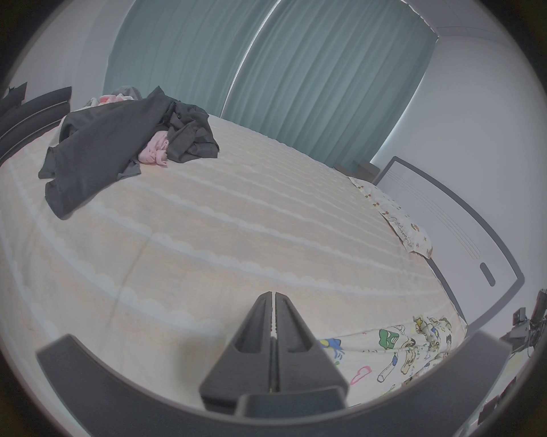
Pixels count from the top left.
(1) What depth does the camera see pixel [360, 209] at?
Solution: Around 24.7 inches.
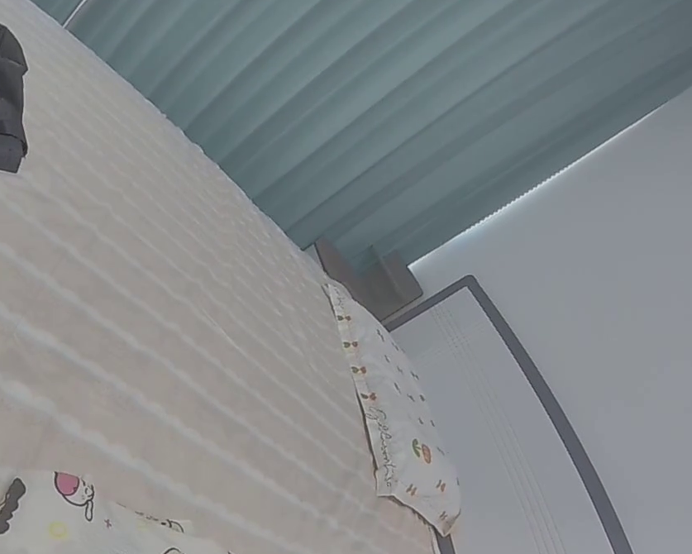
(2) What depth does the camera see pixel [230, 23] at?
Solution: Around 54.8 inches.
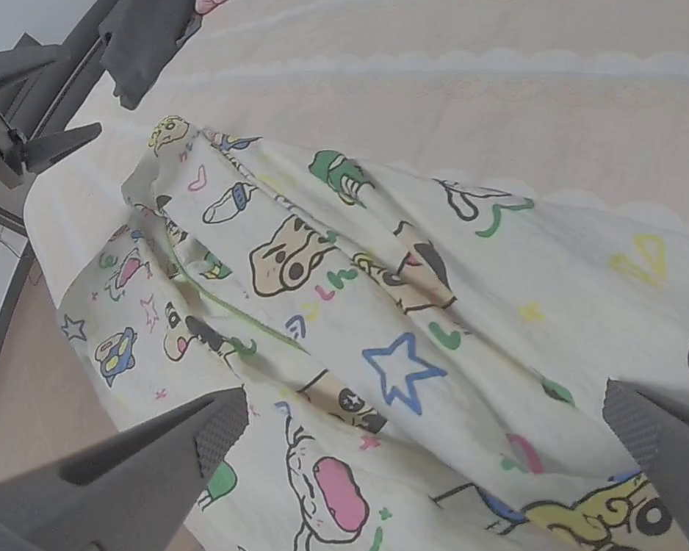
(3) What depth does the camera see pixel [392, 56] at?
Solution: Around 8.3 inches.
